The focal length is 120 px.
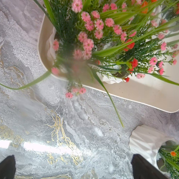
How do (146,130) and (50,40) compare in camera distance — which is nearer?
(50,40)

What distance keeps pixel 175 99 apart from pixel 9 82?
403 mm

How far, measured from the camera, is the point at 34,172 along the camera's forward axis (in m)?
0.262

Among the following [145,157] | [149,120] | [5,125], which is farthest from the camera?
[149,120]

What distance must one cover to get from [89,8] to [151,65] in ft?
0.346

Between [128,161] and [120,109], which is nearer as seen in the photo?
[120,109]

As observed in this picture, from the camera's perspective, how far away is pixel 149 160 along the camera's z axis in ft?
1.009

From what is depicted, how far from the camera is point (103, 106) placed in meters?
0.327

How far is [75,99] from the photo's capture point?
293 millimetres

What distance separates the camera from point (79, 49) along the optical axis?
0.131 m

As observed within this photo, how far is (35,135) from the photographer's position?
25.9 centimetres

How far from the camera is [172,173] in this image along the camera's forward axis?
0.288m

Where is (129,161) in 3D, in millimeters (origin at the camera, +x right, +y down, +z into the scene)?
(115, 201, 372)

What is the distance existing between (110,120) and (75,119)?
3.97 inches

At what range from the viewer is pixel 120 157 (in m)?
0.358

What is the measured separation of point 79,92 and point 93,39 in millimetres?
64

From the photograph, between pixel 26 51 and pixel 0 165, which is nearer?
pixel 0 165

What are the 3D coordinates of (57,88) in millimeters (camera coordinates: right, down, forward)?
(-76, -2, 274)

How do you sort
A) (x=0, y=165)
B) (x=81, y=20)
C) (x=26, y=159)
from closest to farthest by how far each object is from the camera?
(x=0, y=165)
(x=81, y=20)
(x=26, y=159)

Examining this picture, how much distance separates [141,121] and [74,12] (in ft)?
1.144

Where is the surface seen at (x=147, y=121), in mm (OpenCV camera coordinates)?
(173, 91, 391)

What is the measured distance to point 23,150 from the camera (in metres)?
0.250

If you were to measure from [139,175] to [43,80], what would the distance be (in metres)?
0.233
